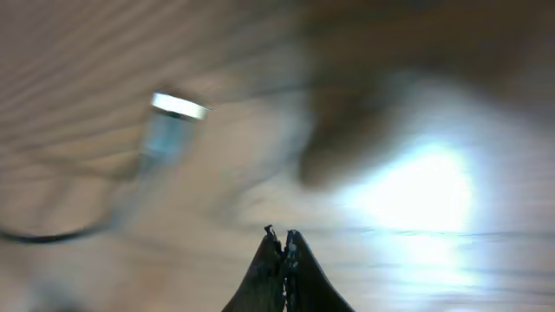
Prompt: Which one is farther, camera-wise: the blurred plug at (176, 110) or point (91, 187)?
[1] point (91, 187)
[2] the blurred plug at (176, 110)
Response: 1

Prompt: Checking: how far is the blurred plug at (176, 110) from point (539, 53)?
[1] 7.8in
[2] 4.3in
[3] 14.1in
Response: 2

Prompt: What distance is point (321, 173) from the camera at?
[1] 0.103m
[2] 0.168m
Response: 1

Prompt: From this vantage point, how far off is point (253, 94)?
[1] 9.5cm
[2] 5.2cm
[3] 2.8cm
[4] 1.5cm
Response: 1

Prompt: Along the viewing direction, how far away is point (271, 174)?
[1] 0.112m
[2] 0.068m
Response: 1

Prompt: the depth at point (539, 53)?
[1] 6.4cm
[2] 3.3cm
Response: 1

